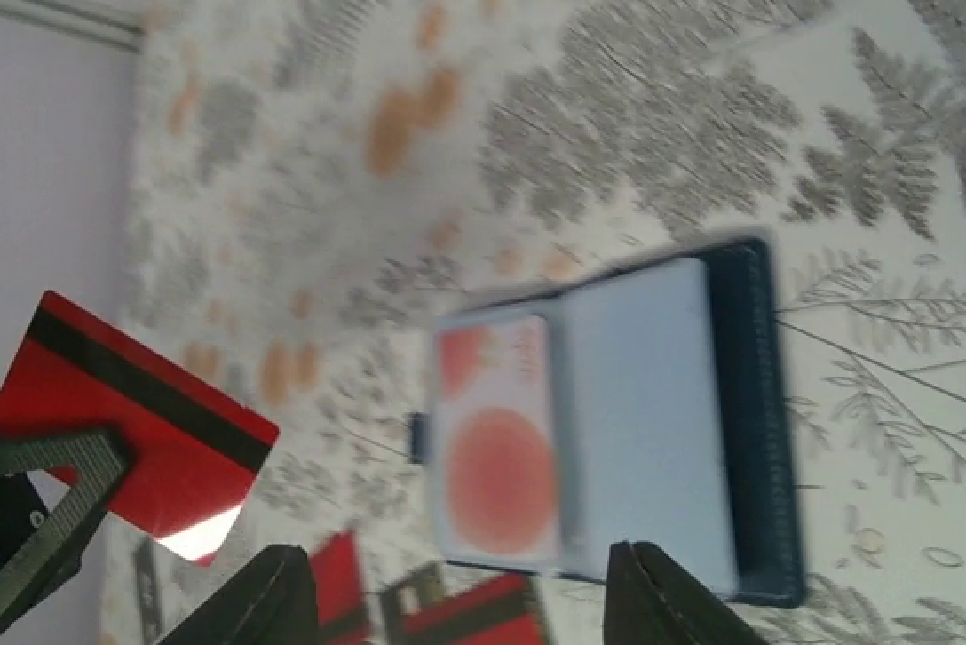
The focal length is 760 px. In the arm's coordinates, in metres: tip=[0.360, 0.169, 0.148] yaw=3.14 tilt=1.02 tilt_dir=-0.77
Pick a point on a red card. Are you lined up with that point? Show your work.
Red card: at (87, 381)
Going straight down, the gripper lands at: (929, 520)
Offset right in the picture ~ -0.179 m
Offset up in the picture ~ 0.041 m
Picture right, in the arm's axes = (cos(yaw), sin(yaw)) = (cos(3.14), sin(3.14)) = (-1.000, 0.002)
Picture up, in the arm's axes = (-sin(yaw), cos(yaw)) = (-0.002, -1.000)
Move = offset right * picture right + offset up * picture up = -0.179 * (-1.000, 0.002) + 0.041 * (-0.002, -1.000) = (0.179, -0.041) m
Goal = tip + move = (0.360, 0.169) + (0.179, -0.041) = (0.539, 0.128) m
Length of the move = sqrt(0.179**2 + (-0.041)**2) = 0.184 m
Lined up (within 0.02 m)? 0.184 >= 0.02, so no
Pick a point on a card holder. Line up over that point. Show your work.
Card holder: at (741, 279)
Going straight down, the gripper lands at: (929, 520)
Offset right in the picture ~ -0.041 m
Offset up in the picture ~ 0.067 m
Picture right, in the arm's axes = (cos(yaw), sin(yaw)) = (cos(3.14), sin(3.14)) = (-1.000, 0.002)
Picture up, in the arm's axes = (-sin(yaw), cos(yaw)) = (-0.002, -1.000)
Move = offset right * picture right + offset up * picture up = -0.041 * (-1.000, 0.002) + 0.067 * (-0.002, -1.000) = (0.041, -0.067) m
Goal = tip + move = (0.360, 0.169) + (0.041, -0.067) = (0.401, 0.102) m
Length of the move = sqrt(0.041**2 + (-0.067)**2) = 0.079 m
Lined up before moving (within 0.02 m)? 0.079 >= 0.02, so no
